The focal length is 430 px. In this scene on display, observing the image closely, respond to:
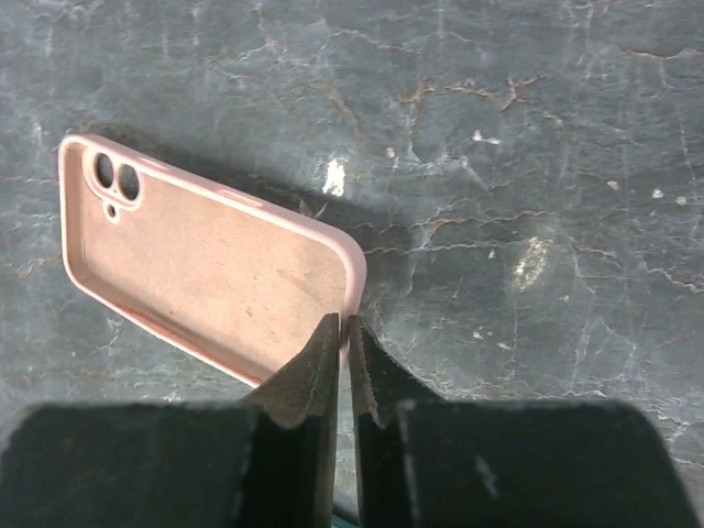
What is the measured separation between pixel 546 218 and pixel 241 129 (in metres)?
0.123

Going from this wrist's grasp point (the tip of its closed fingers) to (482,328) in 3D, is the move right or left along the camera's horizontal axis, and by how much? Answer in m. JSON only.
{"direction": "right", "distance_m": 0.054}

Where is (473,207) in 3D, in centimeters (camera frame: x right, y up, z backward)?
(4.5, 2.1, -15.7)

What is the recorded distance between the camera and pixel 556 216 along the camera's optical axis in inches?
5.89

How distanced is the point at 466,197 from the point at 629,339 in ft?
0.253

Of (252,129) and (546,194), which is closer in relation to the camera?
(546,194)

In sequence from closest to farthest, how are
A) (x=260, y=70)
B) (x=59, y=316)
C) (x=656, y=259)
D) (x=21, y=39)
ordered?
(x=656, y=259) → (x=260, y=70) → (x=21, y=39) → (x=59, y=316)

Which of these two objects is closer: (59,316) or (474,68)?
(474,68)

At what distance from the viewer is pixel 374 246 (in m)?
0.172

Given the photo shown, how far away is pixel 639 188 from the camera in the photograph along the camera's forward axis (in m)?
0.140

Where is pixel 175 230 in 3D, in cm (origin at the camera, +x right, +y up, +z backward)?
(-7.7, 1.5, -18.9)

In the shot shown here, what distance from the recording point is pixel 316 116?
0.166 meters

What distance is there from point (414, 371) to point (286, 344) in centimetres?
5.5

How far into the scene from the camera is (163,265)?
0.198 metres

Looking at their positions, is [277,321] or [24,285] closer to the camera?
[277,321]

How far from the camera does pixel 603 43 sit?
0.438 ft

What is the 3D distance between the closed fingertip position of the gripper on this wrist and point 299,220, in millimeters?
43

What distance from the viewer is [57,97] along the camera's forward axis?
199 mm

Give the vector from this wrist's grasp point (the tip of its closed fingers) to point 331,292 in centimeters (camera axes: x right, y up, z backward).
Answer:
(-0.5, 1.0, -1.7)

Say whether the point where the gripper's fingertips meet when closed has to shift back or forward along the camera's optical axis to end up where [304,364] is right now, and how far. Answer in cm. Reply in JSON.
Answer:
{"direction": "back", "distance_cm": 5.0}

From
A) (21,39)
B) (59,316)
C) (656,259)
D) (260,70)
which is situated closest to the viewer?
(656,259)

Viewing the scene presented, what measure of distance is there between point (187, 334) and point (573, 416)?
19.4cm

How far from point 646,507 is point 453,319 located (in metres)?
0.141

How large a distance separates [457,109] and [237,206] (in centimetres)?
8.9

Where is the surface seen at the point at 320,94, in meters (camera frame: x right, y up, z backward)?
(-0.011, 0.065, -0.163)

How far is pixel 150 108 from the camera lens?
0.611ft

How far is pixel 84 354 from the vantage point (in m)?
0.237
